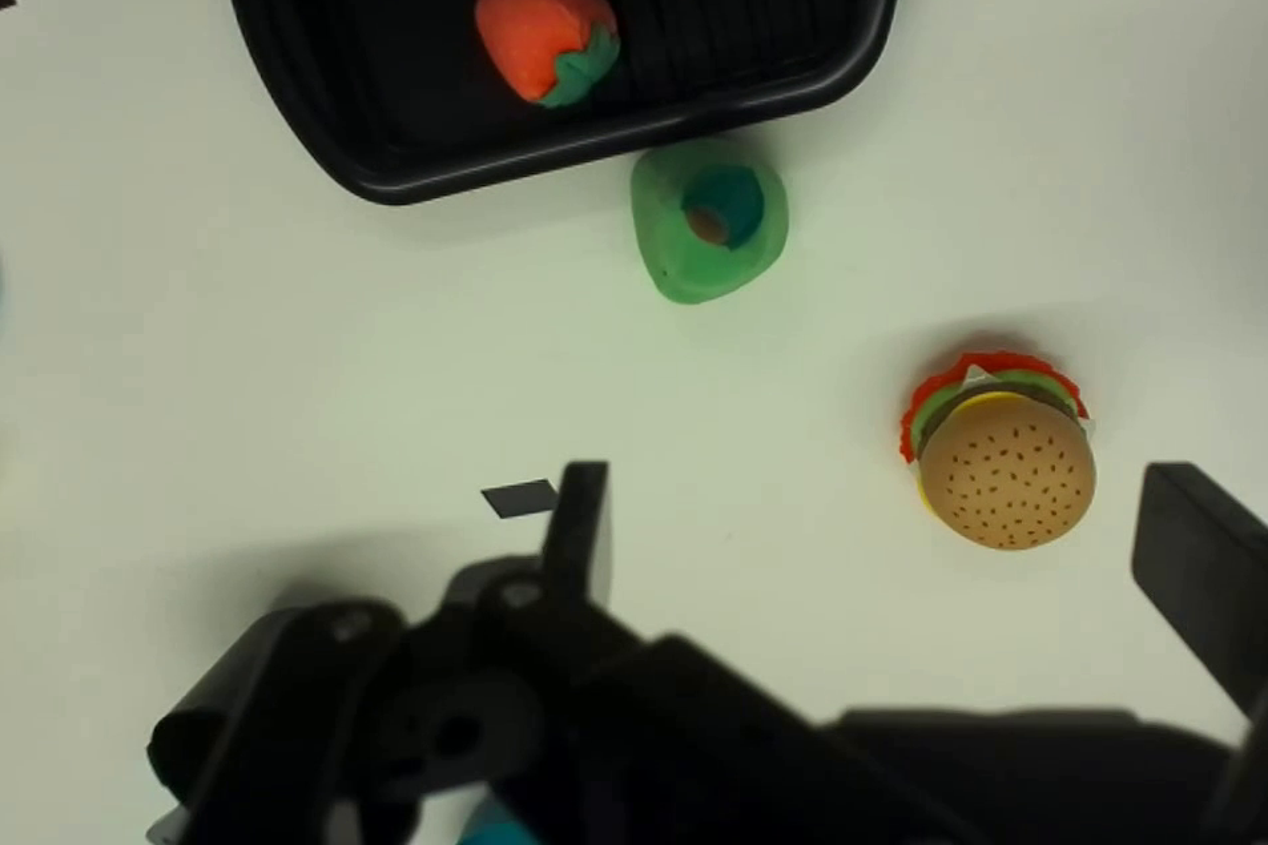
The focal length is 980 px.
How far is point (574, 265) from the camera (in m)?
0.43
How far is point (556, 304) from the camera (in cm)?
44.5
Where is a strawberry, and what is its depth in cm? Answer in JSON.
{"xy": [536, 20], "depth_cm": 34.7}
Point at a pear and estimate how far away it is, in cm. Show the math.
Position in the image: (683, 254)
Edge pixels: (636, 236), (786, 200)
Size in the image = √((786 - 636)² + (236 - 200)²) = 154 px
True size ≈ 5.8 cm
Distance = focal length · true size / size in the image = 980 · 5.8 / 154 = 36.9 cm
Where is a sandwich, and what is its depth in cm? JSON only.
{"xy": [1006, 467], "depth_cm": 36.9}
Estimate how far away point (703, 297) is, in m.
0.38
